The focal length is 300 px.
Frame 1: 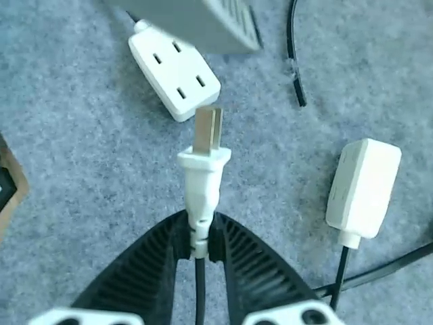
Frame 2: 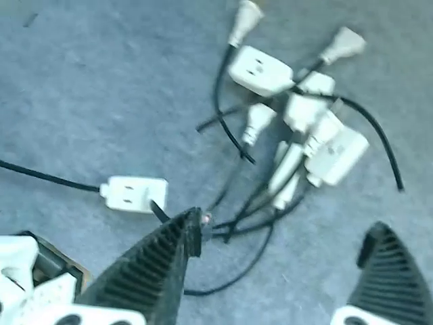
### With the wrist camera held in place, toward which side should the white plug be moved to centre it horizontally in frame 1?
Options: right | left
left

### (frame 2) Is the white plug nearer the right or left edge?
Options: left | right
left

